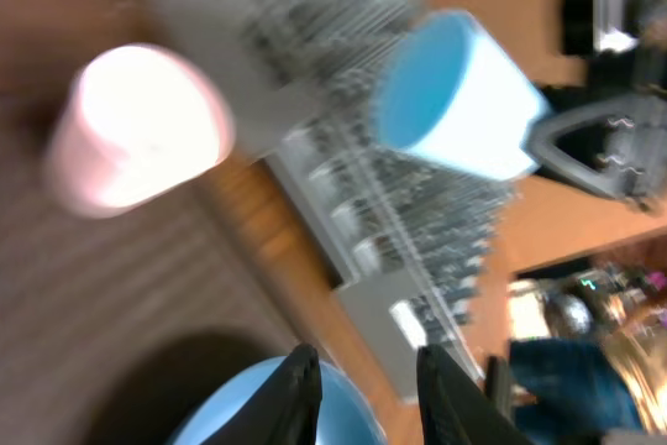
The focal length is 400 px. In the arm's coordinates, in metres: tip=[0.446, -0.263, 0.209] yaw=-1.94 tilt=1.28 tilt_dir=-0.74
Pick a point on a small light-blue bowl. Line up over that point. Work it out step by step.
Small light-blue bowl: at (350, 427)
Where the gripper would land: (46, 444)
Gap right in the picture: about 0.191 m
Gap up in the picture: about 0.031 m
Picture right, in the arm's axes = (cos(yaw), sin(yaw)) = (cos(-1.94), sin(-1.94)) = (-0.361, -0.933)
Picture up, in the arm's axes = (-sin(yaw), cos(yaw)) = (0.933, -0.361)
Move = gap right * picture right + gap up * picture up = 0.191 * (-0.361, -0.933) + 0.031 * (0.933, -0.361) = (-0.040, -0.189) m
New position = tip + move = (0.446, -0.263) + (-0.040, -0.189) = (0.406, -0.452) m
Distance to move = sqrt((-0.040)^2 + (-0.189)^2) = 0.193 m
Lined up already (within 0.02 m)? 0.193 >= 0.02, so no
